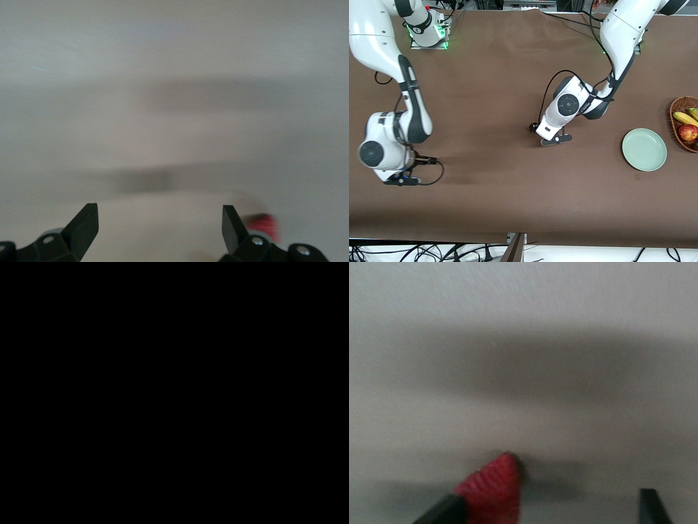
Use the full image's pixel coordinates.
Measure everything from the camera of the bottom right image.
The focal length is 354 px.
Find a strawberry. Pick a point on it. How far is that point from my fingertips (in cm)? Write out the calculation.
Where the fingertips would meet: at (551, 501), depth ≈ 16.4 cm
Strawberry: at (491, 502), depth ≈ 14.0 cm
Ahead = object depth − fingertip depth = 14.0 − 16.4 = -2.4 cm
Right of the fingertips ≈ -2.3 cm
Down from the fingertips ≈ -0.8 cm
Straight-line distance = √(ahead² + right² + down²) = √((-2.4)² + (-2.3)² + (-0.8)²) = 3.4 cm
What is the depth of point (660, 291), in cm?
15.5
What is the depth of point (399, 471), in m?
0.161
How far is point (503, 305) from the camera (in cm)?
15.0
